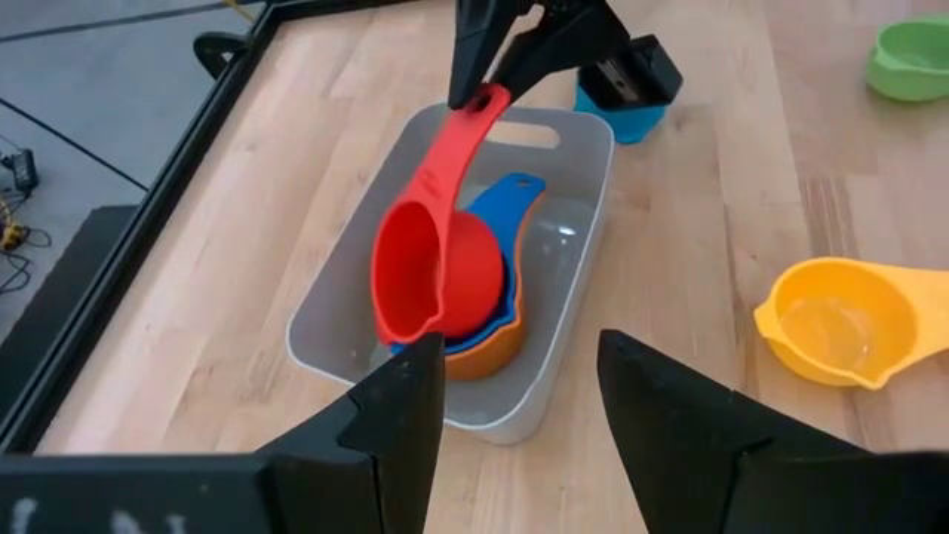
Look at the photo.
In the direction the fingers point, how far is the blue cup at (510, 200) ahead of the jaws? A rough figure will do. 20 cm
How far am I from the orange cup at (497, 344), measured at the fingertips? A rough figure will do. 16 cm
Gripper aimed at the blue cup at (510, 200), within 2.4 cm? Return a boolean. true
